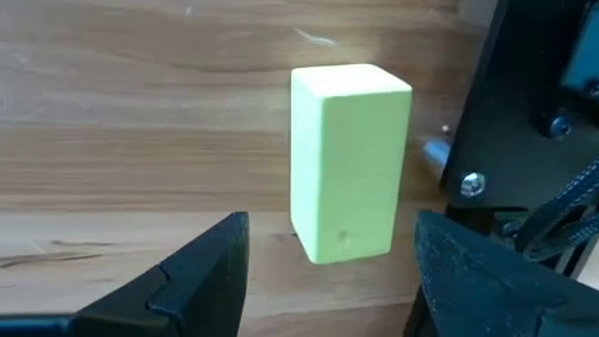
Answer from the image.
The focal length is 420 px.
Is the arm lined up on the yellow-green block at (349, 98), give or take 1 cm?
(A) Yes (B) No
(B)
Going 1 cm along the direction the fingers point: short of the yellow-green block at (349, 98) still?
(A) No (B) Yes
(B)
